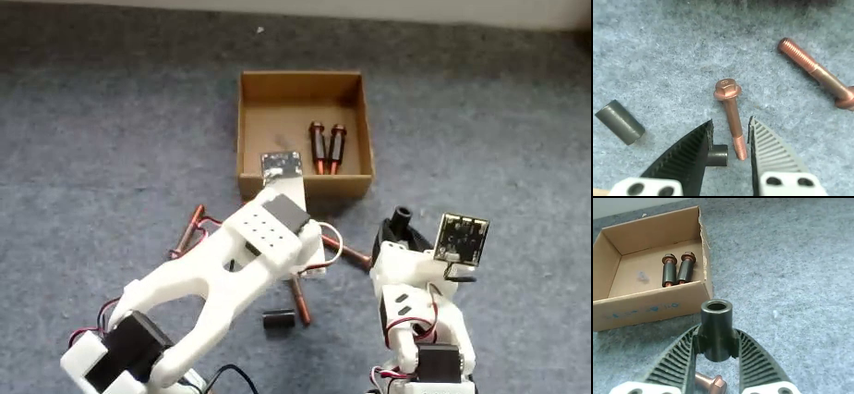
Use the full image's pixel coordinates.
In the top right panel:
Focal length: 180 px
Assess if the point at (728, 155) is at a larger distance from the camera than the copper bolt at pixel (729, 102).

yes

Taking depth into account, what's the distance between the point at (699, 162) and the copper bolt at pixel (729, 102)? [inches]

1.9

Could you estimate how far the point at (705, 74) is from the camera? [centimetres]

13.8

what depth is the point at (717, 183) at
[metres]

0.178

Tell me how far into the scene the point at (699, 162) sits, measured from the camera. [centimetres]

10.0

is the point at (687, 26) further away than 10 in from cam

no

